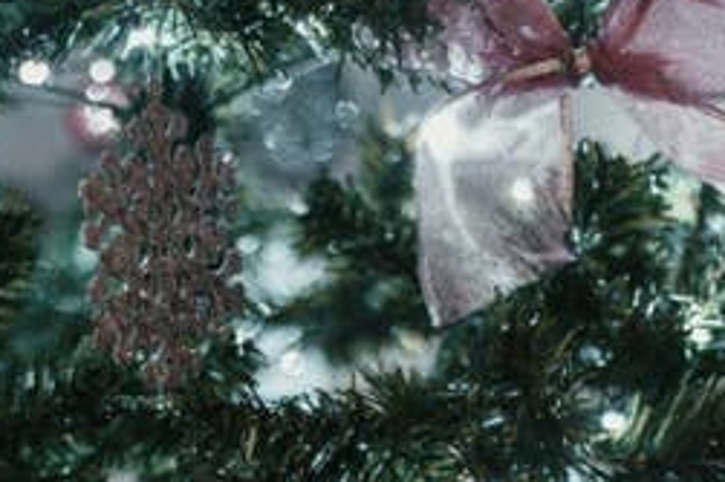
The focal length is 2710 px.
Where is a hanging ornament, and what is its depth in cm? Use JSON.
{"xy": [160, 246], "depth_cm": 110.3}
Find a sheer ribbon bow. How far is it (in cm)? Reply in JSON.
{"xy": [570, 102], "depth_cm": 111.7}
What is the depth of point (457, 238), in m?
1.11
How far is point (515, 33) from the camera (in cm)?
109.9
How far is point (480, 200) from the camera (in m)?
1.11
